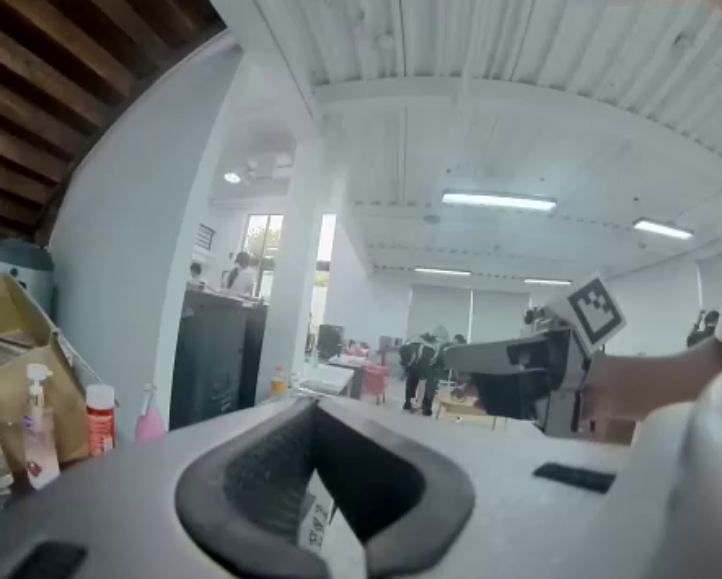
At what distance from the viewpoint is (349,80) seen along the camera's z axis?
1528mm

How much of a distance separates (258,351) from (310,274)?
72.3cm

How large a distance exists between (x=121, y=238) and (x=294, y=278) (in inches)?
42.29

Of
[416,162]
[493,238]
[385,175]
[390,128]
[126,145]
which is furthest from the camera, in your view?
[493,238]

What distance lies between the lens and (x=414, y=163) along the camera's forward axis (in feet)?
8.318

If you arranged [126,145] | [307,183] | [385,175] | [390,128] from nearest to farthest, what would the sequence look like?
[126,145]
[307,183]
[390,128]
[385,175]

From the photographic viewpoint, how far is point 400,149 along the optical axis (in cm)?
232.4

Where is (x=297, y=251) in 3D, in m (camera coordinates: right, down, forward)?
(-0.443, -0.266, 1.667)

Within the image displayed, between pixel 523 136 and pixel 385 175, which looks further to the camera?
pixel 385 175

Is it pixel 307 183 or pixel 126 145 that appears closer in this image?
pixel 126 145

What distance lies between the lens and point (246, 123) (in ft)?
6.128

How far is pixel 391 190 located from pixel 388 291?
5.616 ft

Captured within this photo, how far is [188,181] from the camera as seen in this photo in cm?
82.2

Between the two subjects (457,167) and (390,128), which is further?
(457,167)

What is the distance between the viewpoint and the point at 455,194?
243.5 centimetres

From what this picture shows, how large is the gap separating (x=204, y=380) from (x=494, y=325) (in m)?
4.394

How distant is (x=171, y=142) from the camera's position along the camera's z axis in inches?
34.94

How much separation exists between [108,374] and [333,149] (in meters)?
2.277

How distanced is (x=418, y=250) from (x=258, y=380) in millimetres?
3415

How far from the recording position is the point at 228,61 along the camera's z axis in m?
0.947

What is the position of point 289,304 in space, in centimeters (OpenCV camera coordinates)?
(-48.4, 10.2, 161.0)

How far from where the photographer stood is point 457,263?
4195mm

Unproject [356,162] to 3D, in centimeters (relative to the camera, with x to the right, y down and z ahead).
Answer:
(-2.2, -144.4, 260.5)
